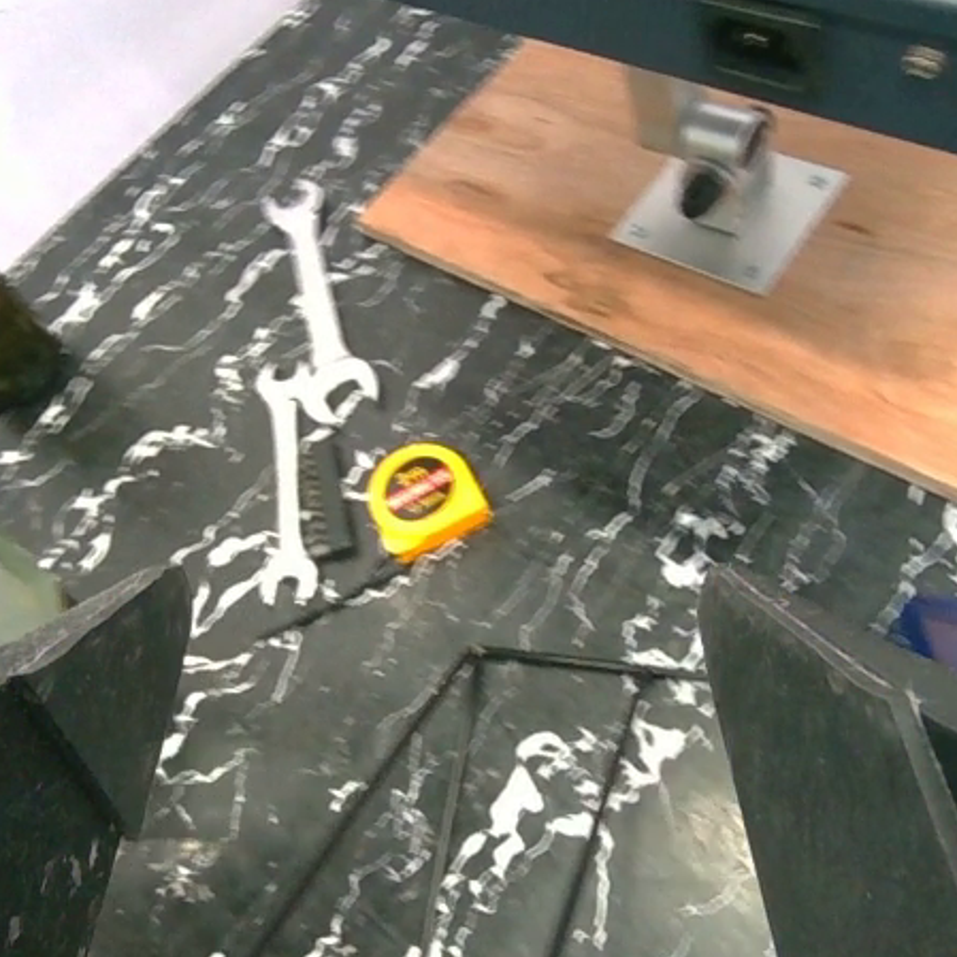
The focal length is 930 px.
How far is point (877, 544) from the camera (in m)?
0.434
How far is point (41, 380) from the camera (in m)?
0.639
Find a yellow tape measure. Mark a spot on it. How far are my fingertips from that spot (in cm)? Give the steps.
Where the fingertips would meet: at (406, 573), depth ≈ 14.9 cm
Yellow tape measure: at (425, 497), depth ≈ 49.1 cm
Forward = object depth - fingertip depth = 49.1 - 14.9 = 34.2 cm
Right of the fingertips ≈ -0.8 cm
Down from the fingertips ≈ 0.0 cm
Distance = sqrt(forward^2 + right^2 + down^2) = sqrt(34.2^2 + (-0.8)^2 + 0.0^2) = 34.2 cm
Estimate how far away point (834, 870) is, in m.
0.098
